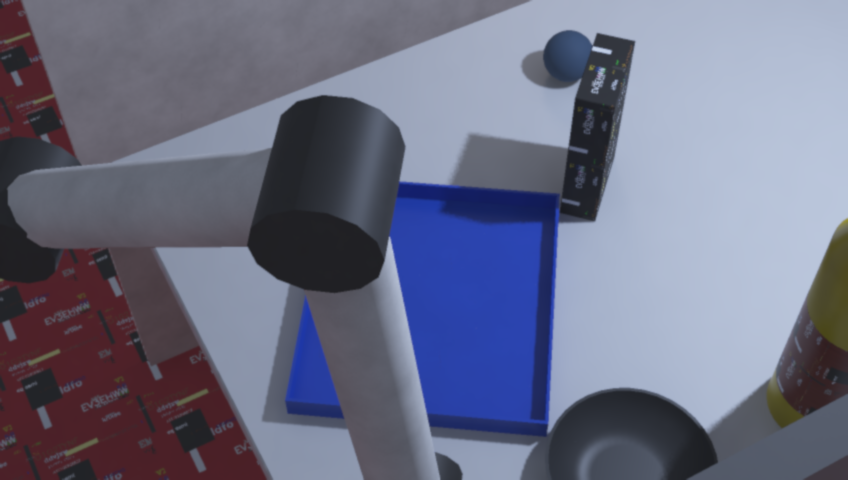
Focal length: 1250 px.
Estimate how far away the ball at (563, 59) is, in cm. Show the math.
Real size ≈ 5.5 cm
Opposite edges: (557, 79), (573, 31)
Size in the image = √((573 − 557)² + (79 − 31)²) = 51 px
Distance = focal length × real size / size in the image = 1250 × 5.5 / 51 = 134.8 cm
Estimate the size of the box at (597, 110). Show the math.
Real size ≈ 19.1 cm
Opposite edges: (578, 217), (611, 36)
Size in the image = √((611 − 578)² + (217 − 36)²) = 184 px
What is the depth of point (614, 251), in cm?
125.3
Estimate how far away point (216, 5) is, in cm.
156.0
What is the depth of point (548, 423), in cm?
111.0
